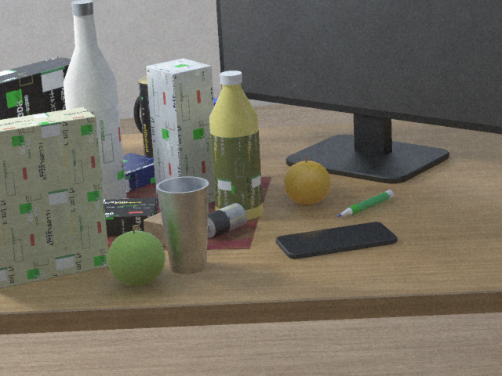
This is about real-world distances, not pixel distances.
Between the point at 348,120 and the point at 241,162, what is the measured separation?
312.4 cm

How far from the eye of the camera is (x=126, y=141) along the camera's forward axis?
229.6 cm

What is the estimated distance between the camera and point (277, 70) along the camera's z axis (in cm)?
216.8

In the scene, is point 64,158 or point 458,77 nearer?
point 64,158

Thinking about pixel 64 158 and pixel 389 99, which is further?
pixel 389 99

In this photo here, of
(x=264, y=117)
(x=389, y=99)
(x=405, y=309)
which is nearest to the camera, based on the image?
(x=405, y=309)

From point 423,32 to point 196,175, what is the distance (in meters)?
0.40

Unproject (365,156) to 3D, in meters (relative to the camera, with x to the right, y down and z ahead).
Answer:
(0.181, -0.050, 2.103)

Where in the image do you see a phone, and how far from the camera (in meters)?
(336,240), 1.762 meters

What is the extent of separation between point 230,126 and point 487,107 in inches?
15.38

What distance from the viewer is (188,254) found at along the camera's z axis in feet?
5.54

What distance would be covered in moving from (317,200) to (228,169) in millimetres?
143

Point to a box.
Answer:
[128, 214]

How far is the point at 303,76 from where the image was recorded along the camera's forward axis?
213.8cm

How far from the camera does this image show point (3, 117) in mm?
2067

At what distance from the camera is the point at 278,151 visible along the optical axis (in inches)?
86.16

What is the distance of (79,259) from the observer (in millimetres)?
1718

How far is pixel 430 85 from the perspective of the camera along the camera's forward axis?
199.8 centimetres

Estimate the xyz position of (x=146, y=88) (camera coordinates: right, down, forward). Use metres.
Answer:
(-0.167, -0.158, 2.136)
